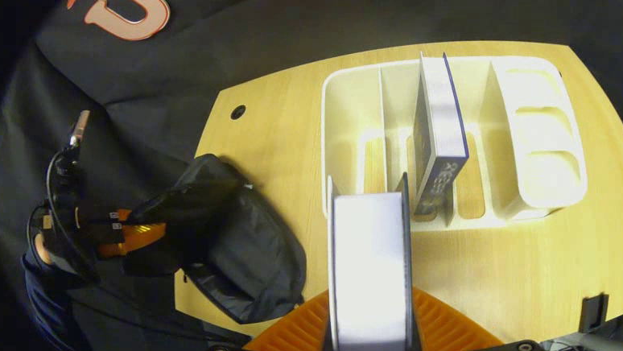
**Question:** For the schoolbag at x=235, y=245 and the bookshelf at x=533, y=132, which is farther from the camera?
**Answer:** It would be the schoolbag.

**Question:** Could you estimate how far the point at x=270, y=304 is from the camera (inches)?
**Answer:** Maybe 16.1 inches.

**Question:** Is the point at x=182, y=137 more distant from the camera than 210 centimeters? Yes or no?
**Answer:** No

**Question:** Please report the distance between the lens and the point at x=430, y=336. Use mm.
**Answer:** Somewhere near 80 millimeters.

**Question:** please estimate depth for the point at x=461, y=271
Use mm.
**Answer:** That's 331 millimeters.

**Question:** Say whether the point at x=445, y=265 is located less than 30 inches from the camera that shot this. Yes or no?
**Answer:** Yes

